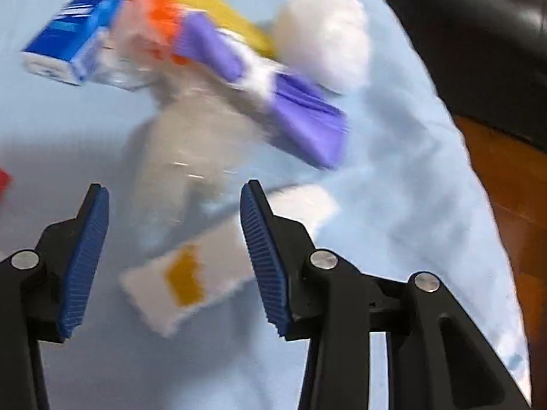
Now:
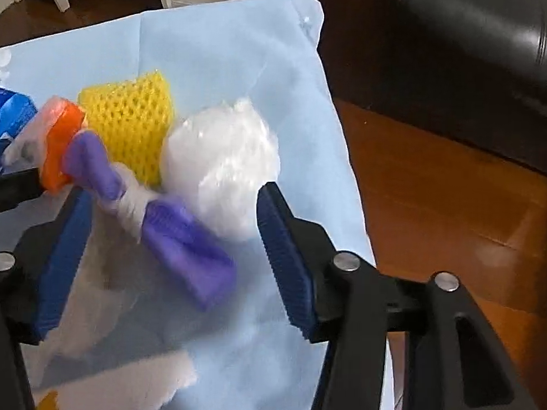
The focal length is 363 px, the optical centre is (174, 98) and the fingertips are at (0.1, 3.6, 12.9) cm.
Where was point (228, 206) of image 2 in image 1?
[341, 63]
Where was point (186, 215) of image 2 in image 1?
[304, 78]
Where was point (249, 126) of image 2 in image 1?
out of view
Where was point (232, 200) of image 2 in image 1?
[343, 57]
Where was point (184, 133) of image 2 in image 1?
out of view
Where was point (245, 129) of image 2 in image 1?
out of view
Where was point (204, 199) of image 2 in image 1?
[321, 56]
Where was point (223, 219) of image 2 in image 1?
[338, 76]
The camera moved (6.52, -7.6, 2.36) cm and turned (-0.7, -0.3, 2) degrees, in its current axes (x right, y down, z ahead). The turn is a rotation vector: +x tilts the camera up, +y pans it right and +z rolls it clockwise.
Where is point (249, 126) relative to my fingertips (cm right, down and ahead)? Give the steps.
Same point in image 1: out of view, so can't triangulate
Depth by eye ~ 16.1 cm
Right of the camera = (x - centre x) * depth / focal length = (249 - 174) * 16.1 / 363 = 3.3 cm
Down from the camera = (y - centre y) * depth / focal length = (126 - 98) * 16.1 / 363 = 1.2 cm
Offset = (right, down, depth) - fingertips = (3.3, 1.2, 16.1) - (0.1, 3.6, 12.9) = (3.2, -2.4, 3.2) cm
Between the fingers? no
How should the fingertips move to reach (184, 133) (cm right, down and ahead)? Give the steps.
Same point in image 1: out of view, so can't triangulate
Depth by eye ~ 16.2 cm
Right of the camera = (x - centre x) * depth / focal length = (184 - 174) * 16.2 / 363 = 0.4 cm
Down from the camera = (y - centre y) * depth / focal length = (133 - 98) * 16.2 / 363 = 1.6 cm
Offset = (right, down, depth) - fingertips = (0.4, 1.6, 16.2) - (0.1, 3.6, 12.9) = (0.3, -2.0, 3.3) cm
Between the fingers? no
